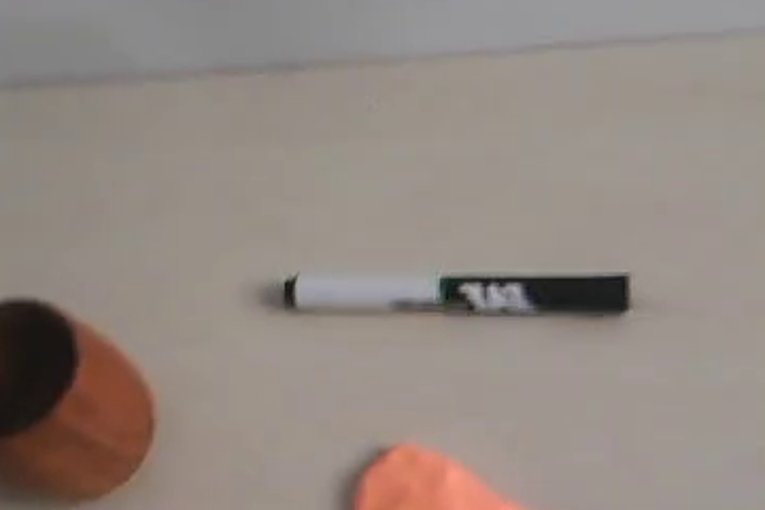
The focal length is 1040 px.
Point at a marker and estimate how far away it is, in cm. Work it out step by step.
Location: (464, 292)
Endpoints: (283, 294), (627, 294)
Apparent size = 627 − 283 = 344 px
Real size ≈ 14.5 cm
Depth = focal length × real size ÷ apparent size = 1040 × 14.5 ÷ 344 = 43.8 cm
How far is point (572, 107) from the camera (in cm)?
48.4
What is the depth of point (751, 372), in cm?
40.2
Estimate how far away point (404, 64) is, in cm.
52.4
